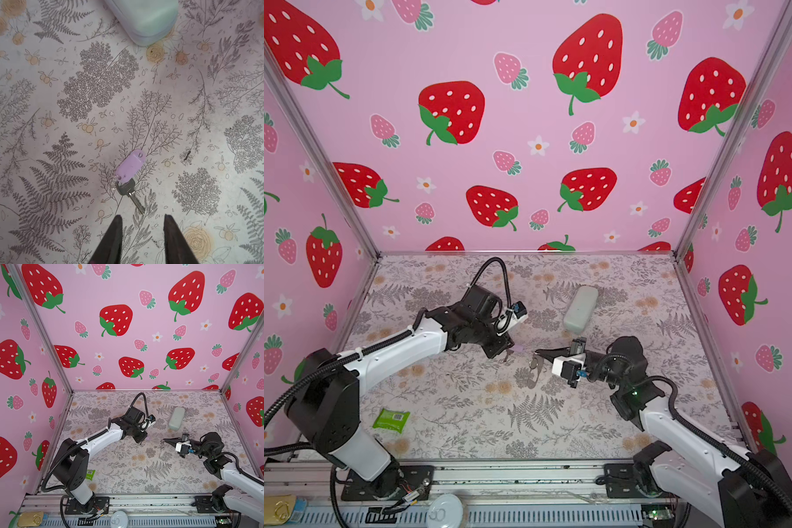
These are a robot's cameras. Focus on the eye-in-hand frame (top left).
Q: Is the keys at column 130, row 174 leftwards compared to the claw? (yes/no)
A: yes
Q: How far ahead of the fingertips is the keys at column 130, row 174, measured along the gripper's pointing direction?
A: Around 9.5 cm forward.
